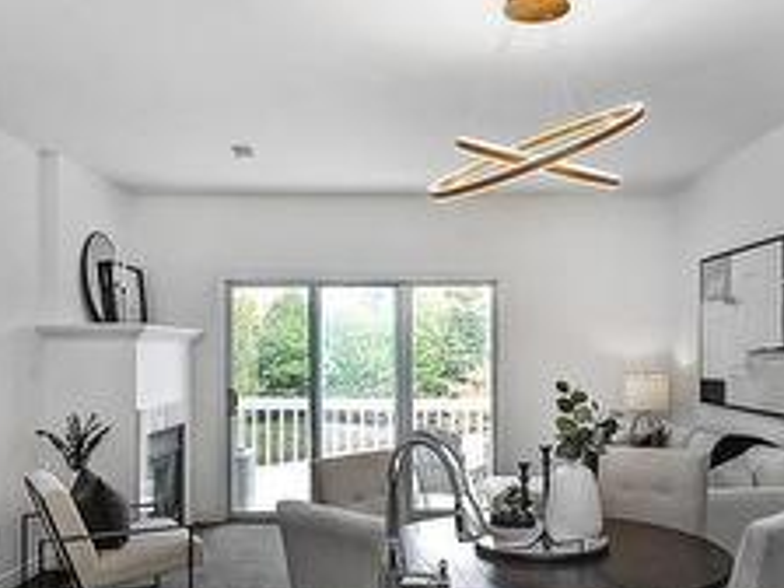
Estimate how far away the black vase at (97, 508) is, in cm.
430.1
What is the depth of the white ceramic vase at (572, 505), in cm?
267.0
